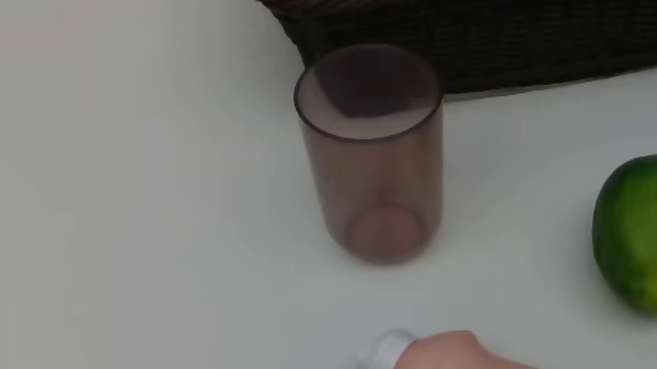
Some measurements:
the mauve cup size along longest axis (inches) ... 4.4
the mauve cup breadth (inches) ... 2.5
